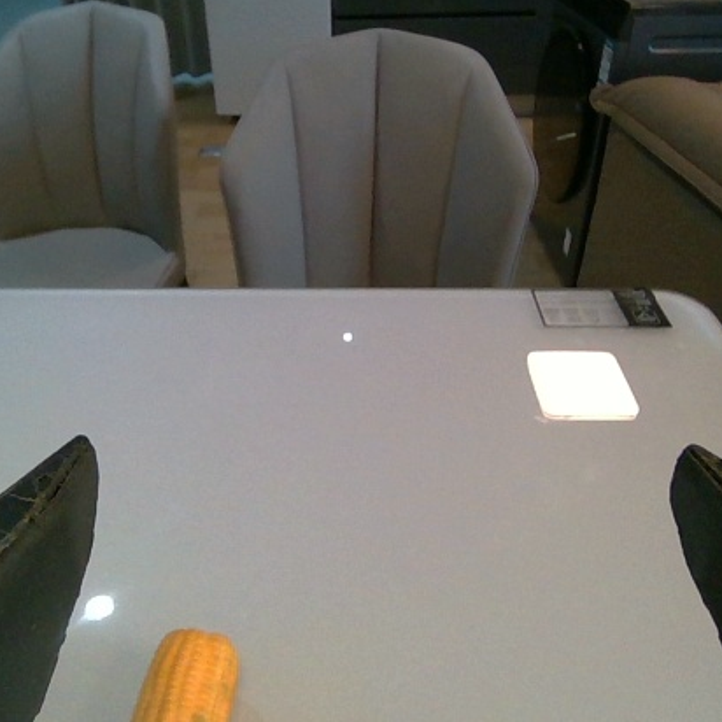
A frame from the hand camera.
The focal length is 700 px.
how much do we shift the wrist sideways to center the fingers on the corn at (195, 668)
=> left: 0.079 m
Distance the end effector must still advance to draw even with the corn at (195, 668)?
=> 0.149 m
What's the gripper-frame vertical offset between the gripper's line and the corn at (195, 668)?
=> down: 0.283 m
